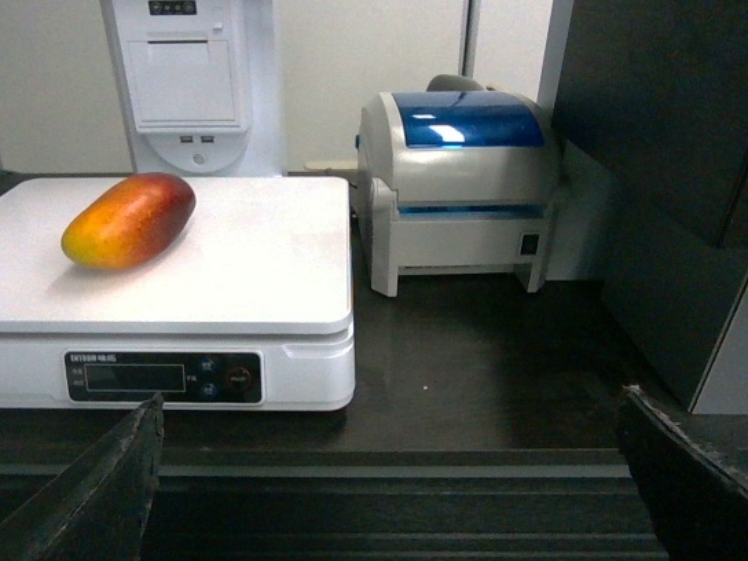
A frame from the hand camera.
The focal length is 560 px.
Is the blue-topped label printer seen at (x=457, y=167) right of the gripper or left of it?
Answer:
right
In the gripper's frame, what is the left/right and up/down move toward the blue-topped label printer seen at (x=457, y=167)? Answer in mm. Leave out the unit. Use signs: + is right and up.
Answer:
[98, -86]
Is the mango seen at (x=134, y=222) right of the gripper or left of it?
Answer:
left
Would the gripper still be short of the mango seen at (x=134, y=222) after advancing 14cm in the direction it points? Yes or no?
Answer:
yes
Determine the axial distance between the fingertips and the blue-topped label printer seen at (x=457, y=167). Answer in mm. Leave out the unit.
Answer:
415
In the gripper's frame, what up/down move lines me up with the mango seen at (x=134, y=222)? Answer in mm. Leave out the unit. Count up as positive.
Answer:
-89
